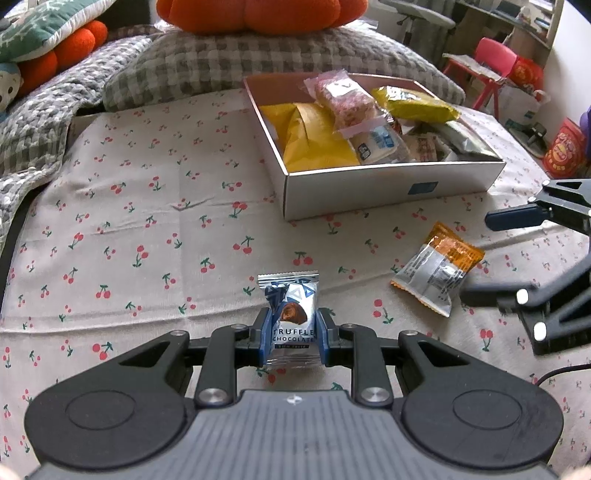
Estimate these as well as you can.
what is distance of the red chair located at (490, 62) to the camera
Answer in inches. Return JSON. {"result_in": 40.2}
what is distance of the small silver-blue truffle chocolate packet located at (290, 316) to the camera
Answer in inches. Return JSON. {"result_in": 5.7}
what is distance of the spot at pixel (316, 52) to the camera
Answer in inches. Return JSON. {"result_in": 13.2}
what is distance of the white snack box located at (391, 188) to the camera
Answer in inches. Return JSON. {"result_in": 8.2}
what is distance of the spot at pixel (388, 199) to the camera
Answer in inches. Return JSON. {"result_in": 8.7}
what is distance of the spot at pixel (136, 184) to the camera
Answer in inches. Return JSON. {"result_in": 9.0}
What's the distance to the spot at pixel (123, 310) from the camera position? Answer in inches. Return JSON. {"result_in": 6.4}
